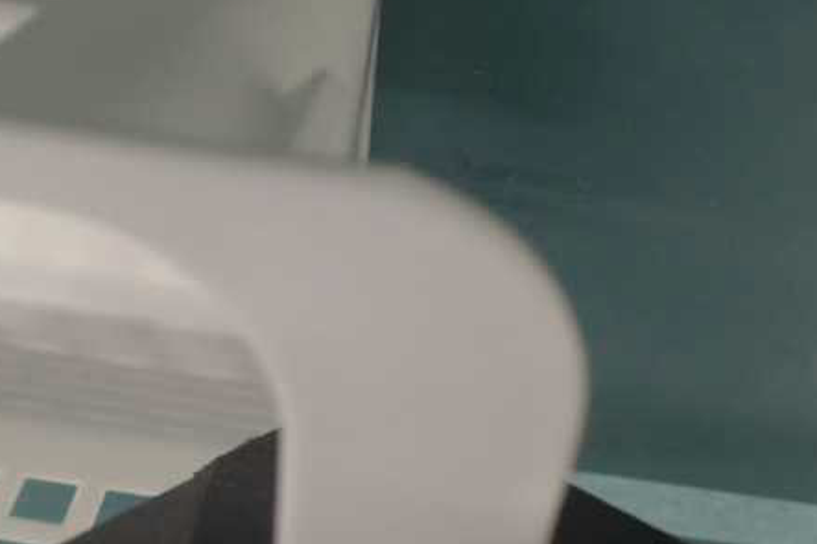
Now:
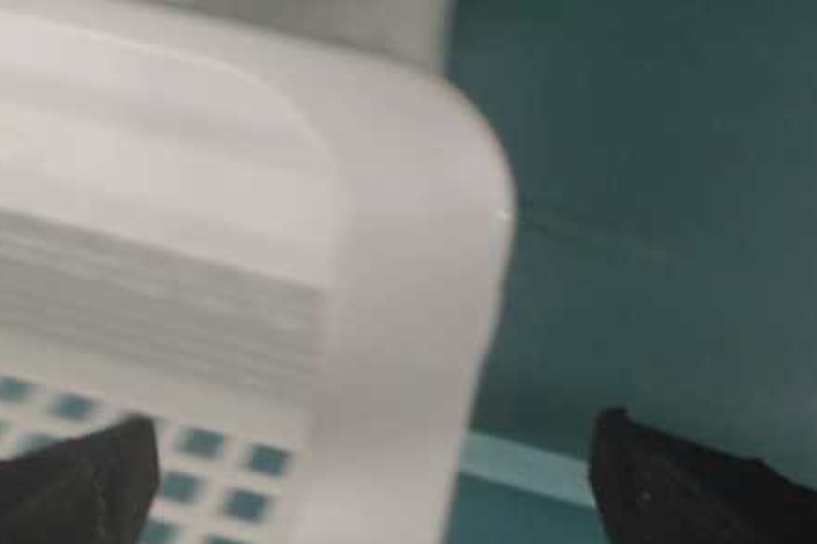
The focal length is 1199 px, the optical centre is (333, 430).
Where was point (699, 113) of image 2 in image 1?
[708, 12]
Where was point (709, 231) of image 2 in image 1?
[722, 159]
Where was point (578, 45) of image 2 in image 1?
out of view
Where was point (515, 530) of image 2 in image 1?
hidden
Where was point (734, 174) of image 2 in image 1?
[752, 86]
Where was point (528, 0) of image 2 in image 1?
out of view
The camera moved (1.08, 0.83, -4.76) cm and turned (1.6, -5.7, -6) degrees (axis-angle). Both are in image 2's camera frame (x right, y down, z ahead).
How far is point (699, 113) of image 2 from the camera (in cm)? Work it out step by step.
In image 1: (708, 12)
Lens distortion: small
With the camera's turn undone = (708, 12) rotated by (-1.6, 5.7, 6) degrees = (881, 83)
Parallax in x = 881 - 699 = 182 px
Pixels from centre = 881 - 333 = 548 px
Depth = (focal length * move right - pixels from centre * move ahead) / parallax = (1199 * 1.08 - 548 * (-4.76)) / 182 = (1294.92 - (-2608.48)) / 182 = 3903.4 / 182 = 21.4 cm
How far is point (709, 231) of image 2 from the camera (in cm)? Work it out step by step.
In image 1: (722, 159)
Lens distortion: small
With the camera's turn undone = (722, 159) rotated by (-1.6, 5.7, 6) degrees = (882, 234)
Parallax in x = 882 - 709 = 173 px
Pixels from centre = 882 - 333 = 549 px
Depth = (focal length * move right - pixels from centre * move ahead) / parallax = (1199 * 1.08 - 549 * (-4.76)) / 173 = (1294.92 - (-2613.24)) / 173 = 3908.16 / 173 = 22.6 cm
